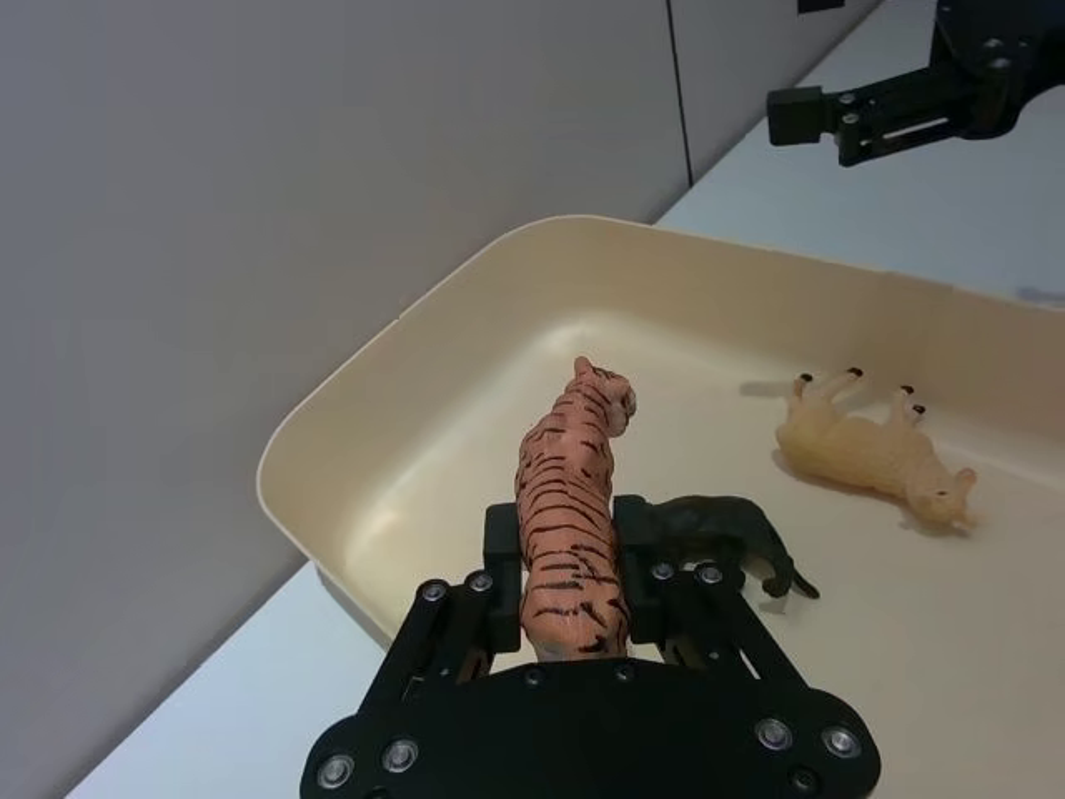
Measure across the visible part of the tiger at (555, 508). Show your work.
True size ~ 2.3 cm
Edges: (517, 507), (610, 510)
Size in pixels = sqrt((610 - 517)**2 + (510 - 507)**2) = 93 px
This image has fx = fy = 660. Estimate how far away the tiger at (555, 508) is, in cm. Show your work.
Distance = focal length * true size / size in pixels = 660 * 2.3 / 93 = 16.3 cm
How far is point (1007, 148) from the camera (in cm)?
47.3
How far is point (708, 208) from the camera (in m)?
0.49
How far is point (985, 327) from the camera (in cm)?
27.1
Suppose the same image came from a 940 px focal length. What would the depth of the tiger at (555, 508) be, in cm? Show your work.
Distance = focal length * true size / size in pixels = 940 * 2.3 / 93 = 23.2 cm
